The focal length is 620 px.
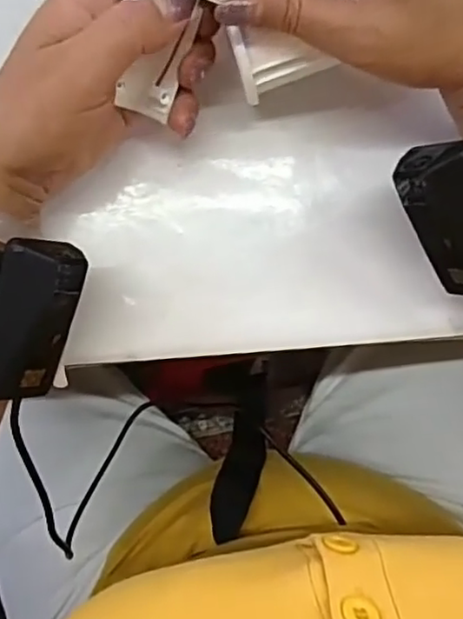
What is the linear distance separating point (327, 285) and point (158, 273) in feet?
0.288

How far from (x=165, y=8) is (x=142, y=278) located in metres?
0.132

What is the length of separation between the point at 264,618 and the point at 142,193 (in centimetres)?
19.9

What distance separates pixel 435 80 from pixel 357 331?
13.3 centimetres

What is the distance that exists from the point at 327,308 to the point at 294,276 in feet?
0.078

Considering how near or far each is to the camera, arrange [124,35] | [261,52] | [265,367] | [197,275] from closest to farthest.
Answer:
[124,35]
[261,52]
[197,275]
[265,367]

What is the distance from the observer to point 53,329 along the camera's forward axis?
0.835 feet

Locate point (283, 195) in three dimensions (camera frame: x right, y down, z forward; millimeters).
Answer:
(27, -60, 326)

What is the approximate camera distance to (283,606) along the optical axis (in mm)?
239

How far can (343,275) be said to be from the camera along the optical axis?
1.087 feet

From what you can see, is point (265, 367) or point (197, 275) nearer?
point (197, 275)

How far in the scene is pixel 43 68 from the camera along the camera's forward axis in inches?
9.05

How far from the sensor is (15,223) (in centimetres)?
26.4

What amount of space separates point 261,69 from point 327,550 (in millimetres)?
198

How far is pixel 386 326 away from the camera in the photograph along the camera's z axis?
0.333 m

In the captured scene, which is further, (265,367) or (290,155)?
(265,367)

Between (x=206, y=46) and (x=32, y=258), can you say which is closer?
(x=32, y=258)

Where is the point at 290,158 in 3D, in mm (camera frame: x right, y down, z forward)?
(30, -79, 324)

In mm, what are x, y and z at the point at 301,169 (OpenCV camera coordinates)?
(36, -73, 325)

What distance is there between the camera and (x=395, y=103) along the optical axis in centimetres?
31.7

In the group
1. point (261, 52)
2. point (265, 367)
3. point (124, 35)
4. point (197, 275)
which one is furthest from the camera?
point (265, 367)

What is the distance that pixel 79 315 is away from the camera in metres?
0.304

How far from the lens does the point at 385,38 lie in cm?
23.7
